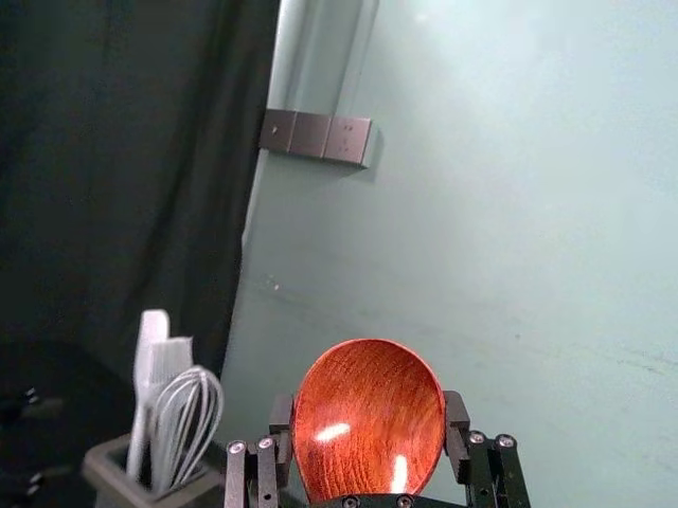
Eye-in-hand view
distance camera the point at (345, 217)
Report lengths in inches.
33.3in.
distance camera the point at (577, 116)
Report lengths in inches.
25.6in.
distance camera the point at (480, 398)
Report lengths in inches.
28.0in.
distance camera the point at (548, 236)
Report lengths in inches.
26.3in.
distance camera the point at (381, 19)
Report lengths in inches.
31.9in.
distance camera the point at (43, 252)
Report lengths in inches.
29.4in.
